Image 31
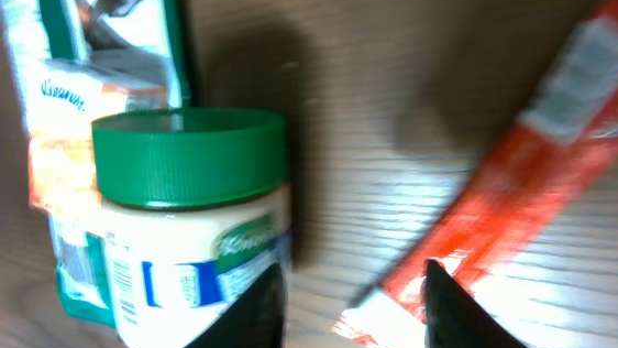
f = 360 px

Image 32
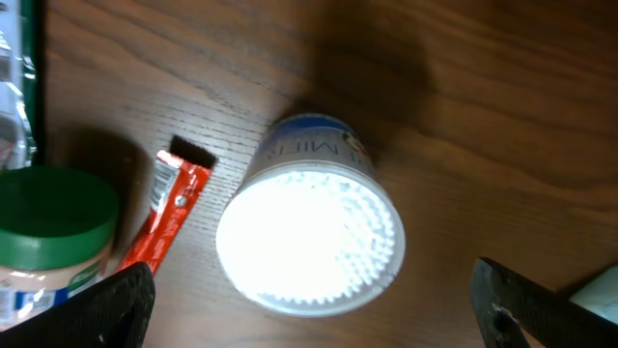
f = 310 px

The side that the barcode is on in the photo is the left.
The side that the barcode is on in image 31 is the left.
